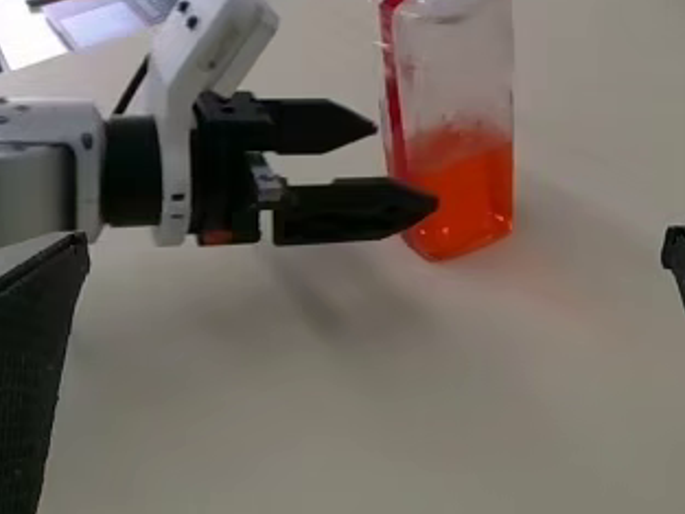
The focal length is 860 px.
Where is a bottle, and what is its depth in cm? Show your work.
Pixel: (443, 90)
Opposite edges: (384, 92), (513, 92)
Apparent span = 513 - 384 = 129 px
Real span ≈ 6.1 cm
Depth = focal length × real span / apparent span = 860 × 6.1 / 129 = 40.7 cm
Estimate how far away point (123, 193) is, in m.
0.37
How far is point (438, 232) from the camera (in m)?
0.42
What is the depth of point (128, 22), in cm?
103.2
